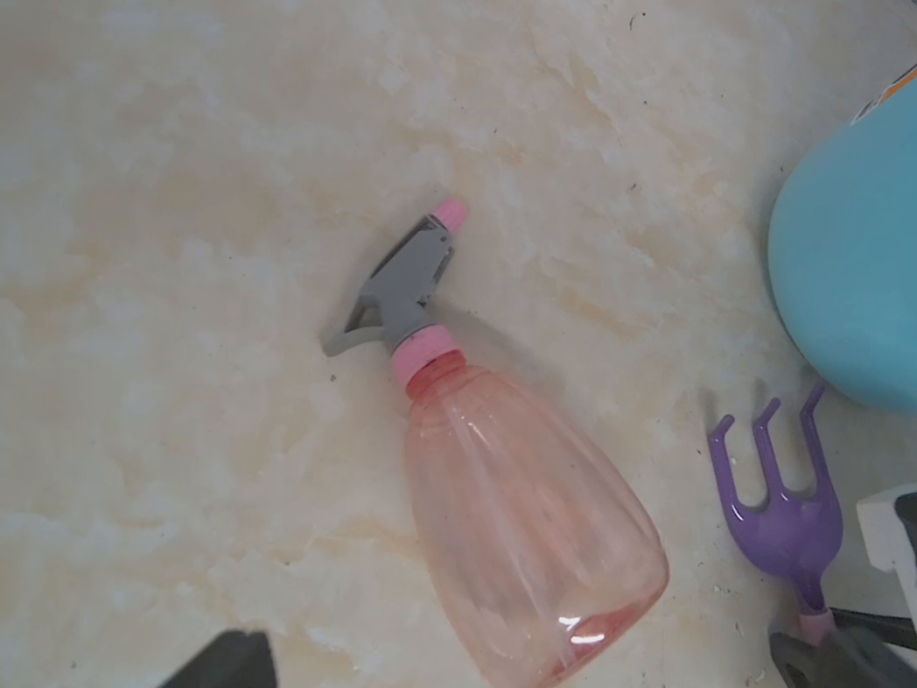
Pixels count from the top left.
The Euclidean distance from the gripper fingertips to the translucent pink spray bottle at (538,536) is 114 mm.
